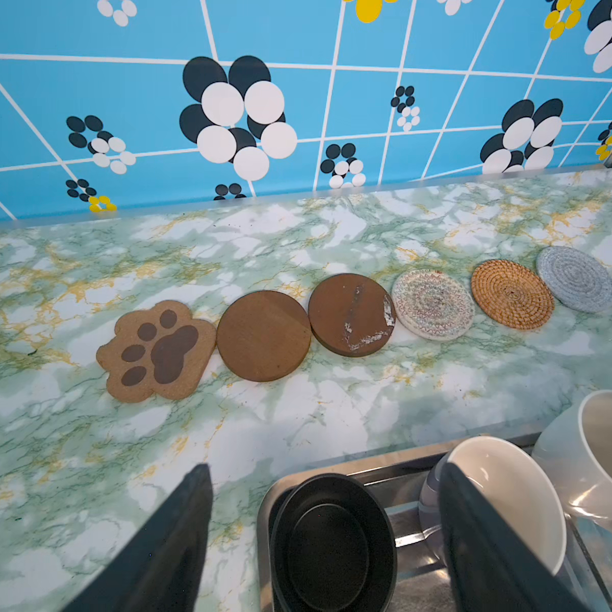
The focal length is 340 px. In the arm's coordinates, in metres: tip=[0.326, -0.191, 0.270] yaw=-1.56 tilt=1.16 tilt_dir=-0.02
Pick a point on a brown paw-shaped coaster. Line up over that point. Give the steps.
Brown paw-shaped coaster: at (154, 358)
Where the gripper would land: (300, 551)
Gap right in the picture ~ -0.167 m
Gap up in the picture ~ 0.164 m
Picture right, in the arm's axes = (cos(yaw), sin(yaw)) = (cos(-1.56), sin(-1.56)) = (0.011, -1.000)
Picture up, in the arm's axes = (-sin(yaw), cos(yaw)) = (1.000, 0.011)
Move = gap right * picture right + gap up * picture up = -0.167 * (0.011, -1.000) + 0.164 * (1.000, 0.011) = (0.162, 0.169) m
Target = tip + move = (0.326, -0.191) + (0.162, 0.169) = (0.488, -0.022) m
Length of the move = sqrt(0.162**2 + 0.169**2) = 0.234 m
Lined up to begin with (within 0.02 m)? 0.234 >= 0.02, so no
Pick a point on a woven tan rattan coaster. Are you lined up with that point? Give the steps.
Woven tan rattan coaster: at (511, 291)
Where the gripper would land: (300, 551)
Gap right in the picture ~ 0.275 m
Gap up in the picture ~ 0.264 m
Picture right, in the arm's axes = (cos(yaw), sin(yaw)) = (cos(-1.56), sin(-1.56)) = (0.011, -1.000)
Picture up, in the arm's axes = (-sin(yaw), cos(yaw)) = (1.000, 0.011)
Move = gap right * picture right + gap up * picture up = 0.275 * (0.011, -1.000) + 0.264 * (1.000, 0.011) = (0.267, -0.272) m
Target = tip + move = (0.326, -0.191) + (0.267, -0.272) = (0.593, -0.463) m
Length of the move = sqrt(0.267**2 + (-0.272)**2) = 0.381 m
Lined up (within 0.02 m)? 0.381 >= 0.02, so no
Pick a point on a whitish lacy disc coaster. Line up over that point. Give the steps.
Whitish lacy disc coaster: at (432, 302)
Where the gripper would land: (300, 551)
Gap right in the picture ~ 0.163 m
Gap up in the picture ~ 0.244 m
Picture right, in the arm's axes = (cos(yaw), sin(yaw)) = (cos(-1.56), sin(-1.56)) = (0.011, -1.000)
Picture up, in the arm's axes = (-sin(yaw), cos(yaw)) = (1.000, 0.011)
Move = gap right * picture right + gap up * picture up = 0.163 * (0.011, -1.000) + 0.244 * (1.000, 0.011) = (0.246, -0.160) m
Target = tip + move = (0.326, -0.191) + (0.246, -0.160) = (0.572, -0.351) m
Length of the move = sqrt(0.246**2 + (-0.160)**2) = 0.293 m
Lined up to begin with (within 0.02 m)? 0.293 >= 0.02, so no
